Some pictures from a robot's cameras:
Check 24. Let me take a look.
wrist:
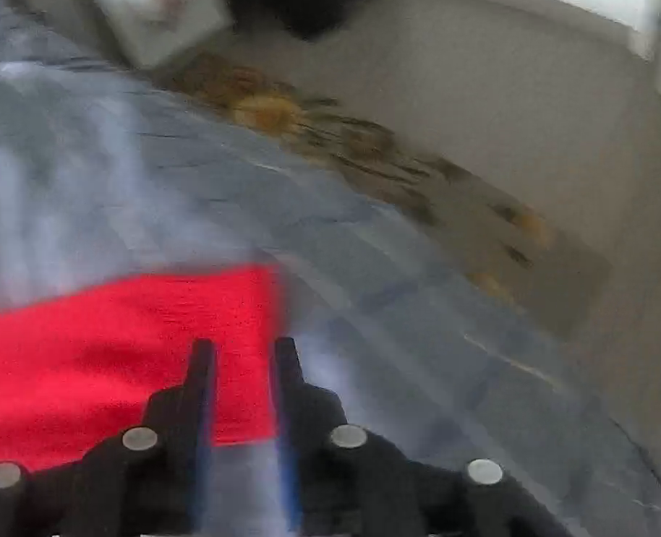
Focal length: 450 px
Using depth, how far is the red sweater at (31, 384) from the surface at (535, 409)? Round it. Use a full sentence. Between the red sweater at (31, 384) and the surface at (535, 409), the distance is 23 cm.
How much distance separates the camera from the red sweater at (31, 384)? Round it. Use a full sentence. The depth at the red sweater at (31, 384) is 18 cm.
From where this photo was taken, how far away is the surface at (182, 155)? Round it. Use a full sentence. The distance between the lens and the surface at (182, 155) is 25 cm.
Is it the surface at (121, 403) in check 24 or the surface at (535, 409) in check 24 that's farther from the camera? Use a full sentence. Comparing how far the surface at (121, 403) in check 24 and the surface at (535, 409) in check 24 are from the camera, the farther is the surface at (121, 403) in check 24.
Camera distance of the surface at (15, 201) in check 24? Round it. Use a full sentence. The distance from the camera to the surface at (15, 201) in check 24 comes out to 25 cm.
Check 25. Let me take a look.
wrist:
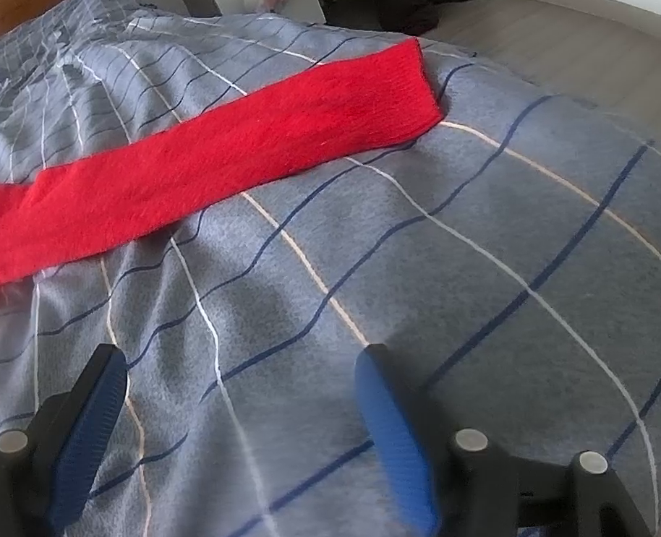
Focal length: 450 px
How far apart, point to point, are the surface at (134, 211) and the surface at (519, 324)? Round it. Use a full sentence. The vector from the surface at (134, 211) to the surface at (519, 324) has a length of 21 cm.
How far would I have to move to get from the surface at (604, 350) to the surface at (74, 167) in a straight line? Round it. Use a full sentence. The estimated distance from the surface at (74, 167) to the surface at (604, 350) is 35 cm.
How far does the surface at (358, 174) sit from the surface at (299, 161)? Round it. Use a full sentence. Measured point to point, the surface at (299, 161) and the surface at (358, 174) are 4 cm apart.
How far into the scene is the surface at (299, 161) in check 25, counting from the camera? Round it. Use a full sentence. In camera coordinates, the surface at (299, 161) in check 25 has a depth of 21 cm.
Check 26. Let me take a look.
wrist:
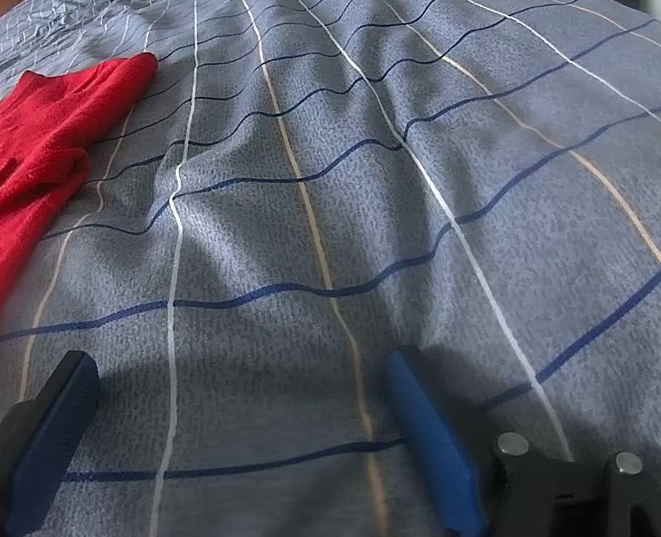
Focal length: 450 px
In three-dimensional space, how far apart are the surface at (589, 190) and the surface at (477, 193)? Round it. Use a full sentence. The straight-line distance between the surface at (589, 190) and the surface at (477, 193) is 3 cm.
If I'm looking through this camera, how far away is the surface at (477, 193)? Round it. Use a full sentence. The camera is separated from the surface at (477, 193) by 13 cm.
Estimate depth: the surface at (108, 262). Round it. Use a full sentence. Measured from the camera, the surface at (108, 262) is 13 cm away.
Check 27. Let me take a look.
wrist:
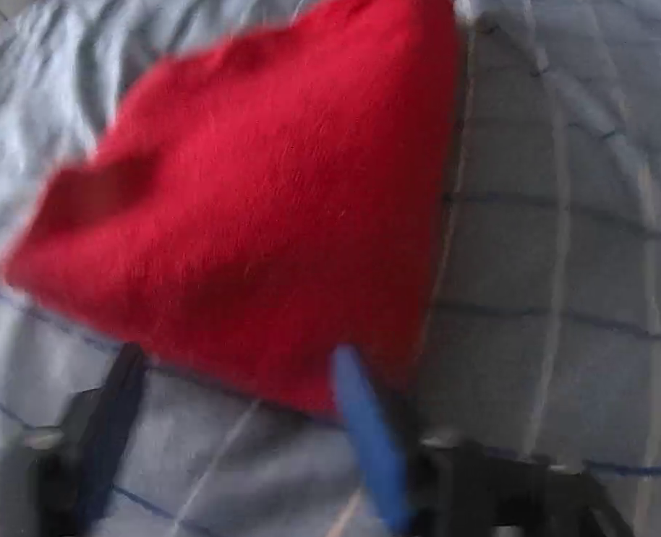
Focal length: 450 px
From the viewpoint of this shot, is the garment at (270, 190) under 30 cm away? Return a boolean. true
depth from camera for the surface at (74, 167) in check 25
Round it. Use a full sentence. The distance from the camera to the surface at (74, 167) in check 25 is 30 cm.
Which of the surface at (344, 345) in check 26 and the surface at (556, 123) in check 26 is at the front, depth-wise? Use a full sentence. Of the surface at (344, 345) in check 26 and the surface at (556, 123) in check 26, nearest the camera position is the surface at (344, 345) in check 26.
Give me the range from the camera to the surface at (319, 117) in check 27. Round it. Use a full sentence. From where the picture was taken, the surface at (319, 117) in check 27 is about 16 cm away.
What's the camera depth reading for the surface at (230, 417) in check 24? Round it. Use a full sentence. Seen from the camera, the surface at (230, 417) in check 24 lies at a depth of 16 cm.
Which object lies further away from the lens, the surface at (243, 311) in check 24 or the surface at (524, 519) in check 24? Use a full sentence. Given the surface at (243, 311) in check 24 and the surface at (524, 519) in check 24, the farther one from the lens is the surface at (243, 311) in check 24.
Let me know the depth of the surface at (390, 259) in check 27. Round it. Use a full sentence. The surface at (390, 259) in check 27 lies at roughly 14 cm from the camera.
